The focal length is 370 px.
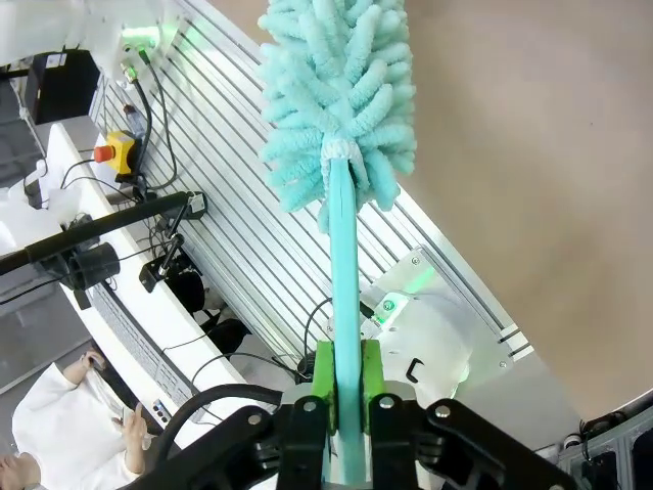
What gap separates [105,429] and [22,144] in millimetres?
3359

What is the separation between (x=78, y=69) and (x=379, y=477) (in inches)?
91.19

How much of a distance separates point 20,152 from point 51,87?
2025 mm

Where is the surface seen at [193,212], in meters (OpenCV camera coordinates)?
(-0.254, -0.063, 0.671)

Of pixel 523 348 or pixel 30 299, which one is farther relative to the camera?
pixel 30 299

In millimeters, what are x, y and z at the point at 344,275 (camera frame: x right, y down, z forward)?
(6, 10, 124)

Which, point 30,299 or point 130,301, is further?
point 30,299

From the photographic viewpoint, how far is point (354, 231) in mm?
126

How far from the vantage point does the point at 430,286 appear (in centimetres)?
51.6

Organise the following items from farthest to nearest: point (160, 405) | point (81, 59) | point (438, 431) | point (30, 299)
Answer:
1. point (30, 299)
2. point (81, 59)
3. point (160, 405)
4. point (438, 431)

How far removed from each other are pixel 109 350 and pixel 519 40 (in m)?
1.216

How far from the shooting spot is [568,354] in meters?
0.316

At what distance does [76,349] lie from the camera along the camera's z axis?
232.0cm

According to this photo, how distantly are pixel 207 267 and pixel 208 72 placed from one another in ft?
1.303

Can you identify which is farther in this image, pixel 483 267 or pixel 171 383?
pixel 171 383

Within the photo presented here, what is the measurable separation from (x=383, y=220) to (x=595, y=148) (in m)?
0.317

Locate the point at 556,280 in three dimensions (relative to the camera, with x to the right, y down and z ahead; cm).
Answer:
(22.0, 3.3, 30.4)

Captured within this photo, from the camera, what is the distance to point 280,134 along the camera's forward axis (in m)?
0.129

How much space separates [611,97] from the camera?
22.6cm

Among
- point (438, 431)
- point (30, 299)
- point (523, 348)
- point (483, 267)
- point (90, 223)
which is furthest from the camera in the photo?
point (30, 299)

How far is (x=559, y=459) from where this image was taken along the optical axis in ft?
3.700

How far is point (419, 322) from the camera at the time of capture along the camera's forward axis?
18.26 inches

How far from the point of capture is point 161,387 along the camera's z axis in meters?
0.814
